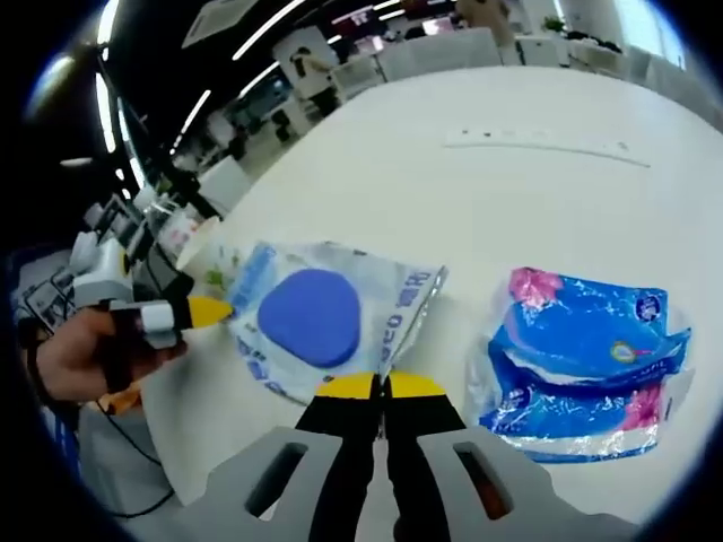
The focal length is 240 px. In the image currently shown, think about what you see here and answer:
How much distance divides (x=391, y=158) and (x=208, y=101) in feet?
16.831

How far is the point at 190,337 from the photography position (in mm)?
253

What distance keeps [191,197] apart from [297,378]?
0.538m

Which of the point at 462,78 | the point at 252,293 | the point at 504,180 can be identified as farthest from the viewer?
the point at 462,78

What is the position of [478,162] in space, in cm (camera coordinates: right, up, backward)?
(11.1, 10.9, -21.9)

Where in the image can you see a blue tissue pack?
(589, 361)

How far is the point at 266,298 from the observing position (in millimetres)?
203

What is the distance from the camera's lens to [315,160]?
1.349ft

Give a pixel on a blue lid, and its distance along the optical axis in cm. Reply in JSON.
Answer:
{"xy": [312, 315], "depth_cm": 17.0}

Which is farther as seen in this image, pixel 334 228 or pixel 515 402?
pixel 334 228

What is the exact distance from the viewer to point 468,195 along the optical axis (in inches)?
7.72

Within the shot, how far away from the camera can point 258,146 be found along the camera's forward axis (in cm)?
379.7

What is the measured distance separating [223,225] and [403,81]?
28.79 inches

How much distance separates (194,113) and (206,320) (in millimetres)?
5355

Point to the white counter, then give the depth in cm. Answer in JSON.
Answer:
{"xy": [531, 171], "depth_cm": 18.2}

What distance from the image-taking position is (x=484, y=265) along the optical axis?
151 millimetres

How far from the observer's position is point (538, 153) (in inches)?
7.57

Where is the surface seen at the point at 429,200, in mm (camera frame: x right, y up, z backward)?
(52, 60, -213)

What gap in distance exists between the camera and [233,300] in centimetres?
21.3

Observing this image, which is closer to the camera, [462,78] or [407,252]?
[407,252]
